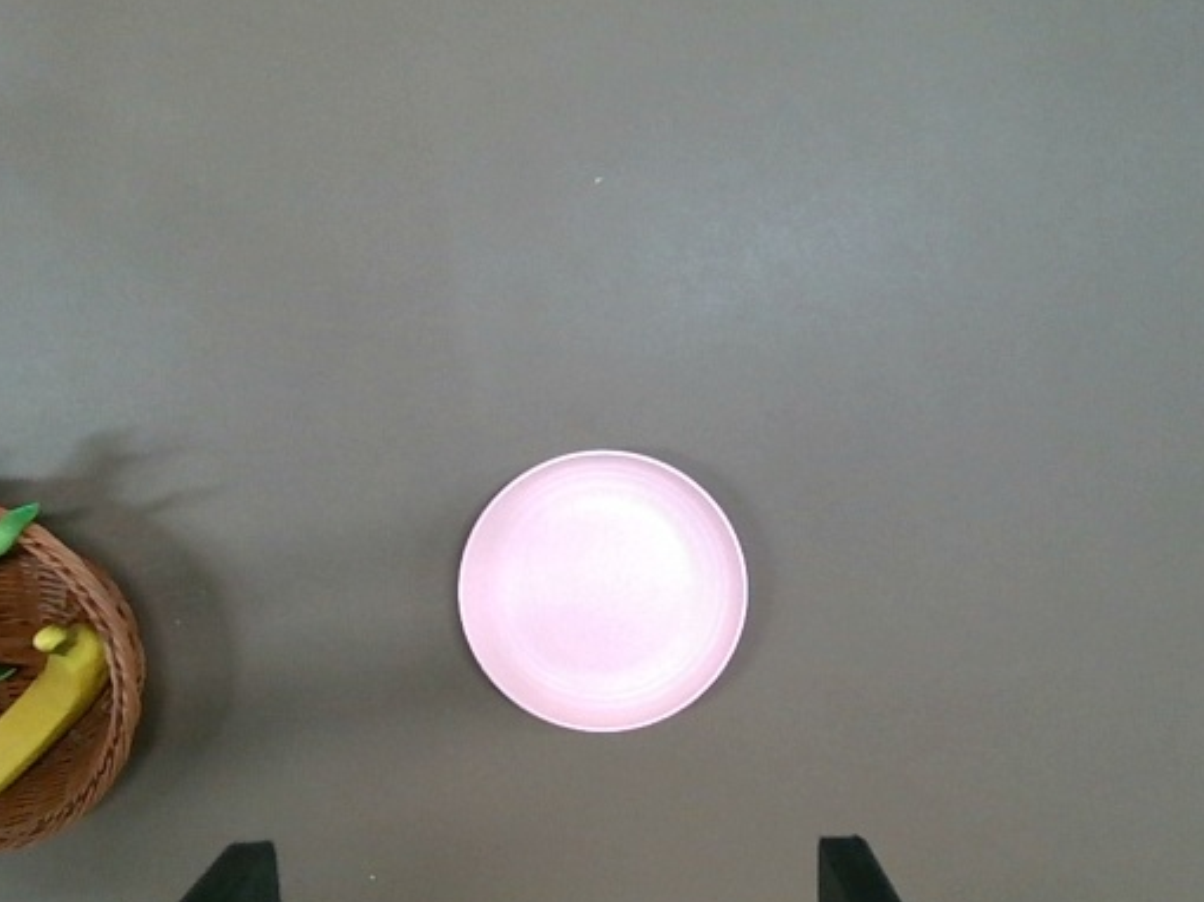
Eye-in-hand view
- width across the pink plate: 19.7 centimetres
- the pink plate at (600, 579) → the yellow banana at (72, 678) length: 35.8 centimetres
